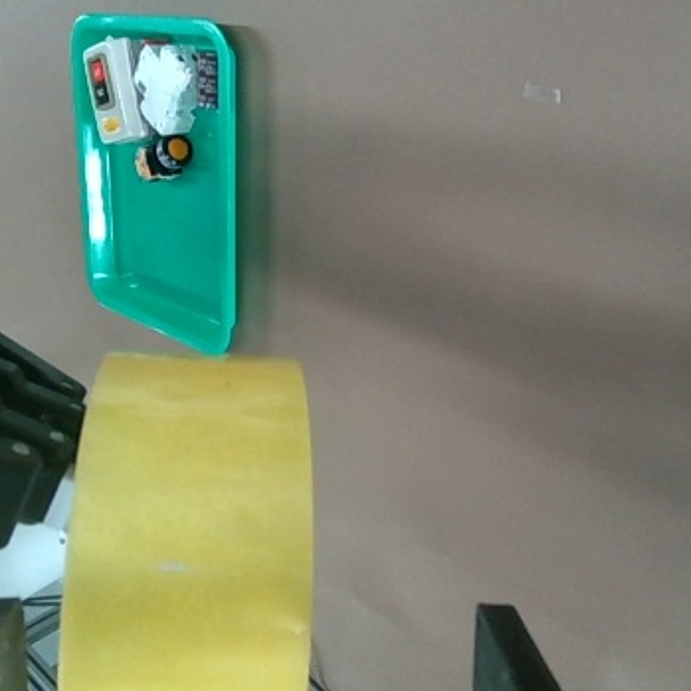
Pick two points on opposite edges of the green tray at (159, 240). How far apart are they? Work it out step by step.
True size ≈ 33.5 cm
Edges: (153, 16), (153, 327)
Apparent size = 327 − 16 = 311 px
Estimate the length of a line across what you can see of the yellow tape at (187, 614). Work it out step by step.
True size ≈ 5.2 cm
Edges: (66, 577), (309, 586)
Apparent size = √((309 − 66)² + (586 − 577)²) = 243 px
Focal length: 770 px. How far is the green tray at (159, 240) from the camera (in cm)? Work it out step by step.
Distance from the camera = focal length × true size / apparent size = 770 × 33.5 / 311 = 82.9 cm
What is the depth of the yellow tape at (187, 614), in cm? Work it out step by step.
Distance from the camera = focal length × true size / apparent size = 770 × 5.2 / 243 = 16.5 cm
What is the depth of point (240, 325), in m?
0.83
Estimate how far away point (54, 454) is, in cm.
22.0
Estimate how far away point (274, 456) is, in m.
0.18
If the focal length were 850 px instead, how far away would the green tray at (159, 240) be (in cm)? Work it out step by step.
Distance from the camera = focal length × true size / apparent size = 850 × 33.5 / 311 = 91.6 cm
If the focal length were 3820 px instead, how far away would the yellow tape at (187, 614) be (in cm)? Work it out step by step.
Distance from the camera = focal length × true size / apparent size = 3820 × 5.2 / 243 = 81.7 cm
